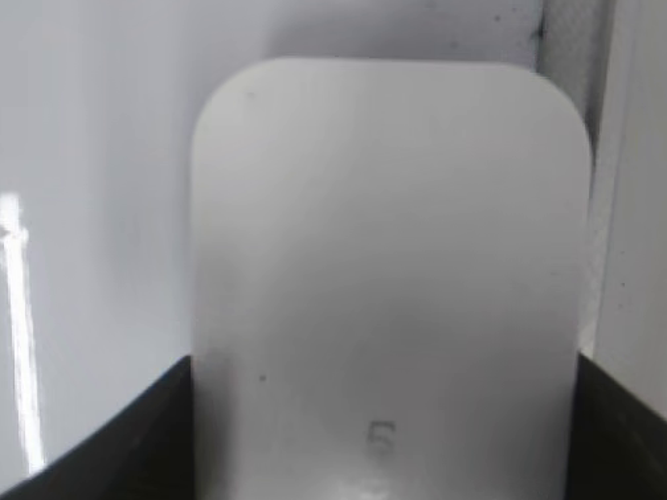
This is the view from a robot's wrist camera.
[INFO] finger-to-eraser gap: 3.0 cm
